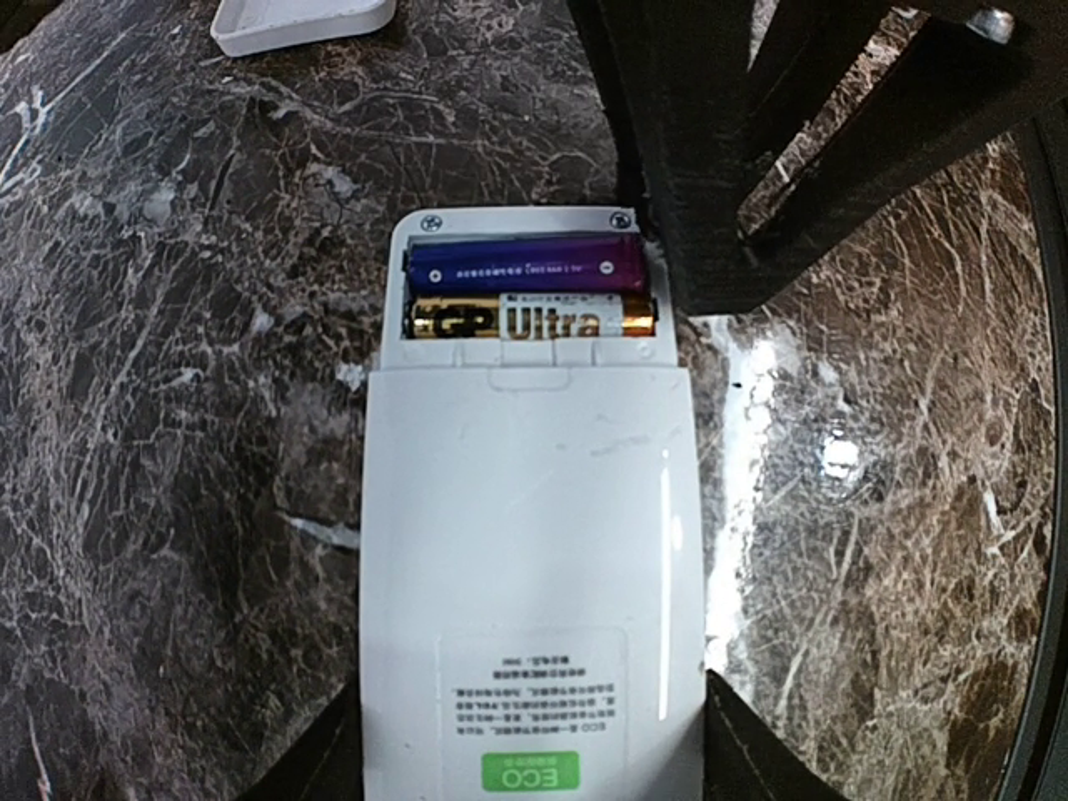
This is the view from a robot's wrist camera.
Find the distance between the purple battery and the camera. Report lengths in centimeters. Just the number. 10.0
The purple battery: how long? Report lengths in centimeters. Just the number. 4.3
